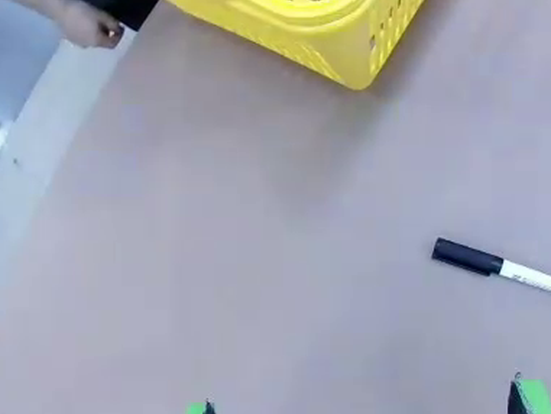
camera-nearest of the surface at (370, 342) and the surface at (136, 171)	The surface at (370, 342).
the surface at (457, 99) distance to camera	14.8 inches.
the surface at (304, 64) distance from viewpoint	15.3 inches.
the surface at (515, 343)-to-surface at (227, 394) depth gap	2.2 inches.
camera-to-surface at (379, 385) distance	14.2 inches.
